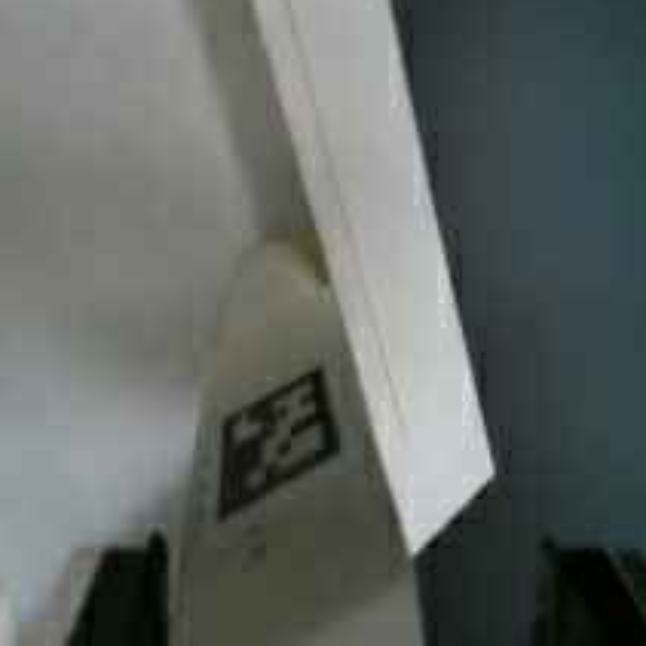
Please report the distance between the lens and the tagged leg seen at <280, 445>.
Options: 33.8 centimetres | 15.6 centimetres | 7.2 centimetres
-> 7.2 centimetres
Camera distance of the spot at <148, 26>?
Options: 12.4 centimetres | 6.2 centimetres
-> 12.4 centimetres
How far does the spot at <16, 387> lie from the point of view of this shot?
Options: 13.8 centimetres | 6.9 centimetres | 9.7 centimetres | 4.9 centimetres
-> 13.8 centimetres
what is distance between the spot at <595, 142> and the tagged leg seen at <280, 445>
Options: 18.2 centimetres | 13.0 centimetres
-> 13.0 centimetres
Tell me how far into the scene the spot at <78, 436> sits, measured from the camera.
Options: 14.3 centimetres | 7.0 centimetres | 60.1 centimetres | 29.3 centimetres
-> 14.3 centimetres
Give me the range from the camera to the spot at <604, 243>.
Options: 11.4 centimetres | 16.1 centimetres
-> 16.1 centimetres
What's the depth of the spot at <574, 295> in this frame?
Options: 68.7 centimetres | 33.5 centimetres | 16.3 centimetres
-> 16.3 centimetres
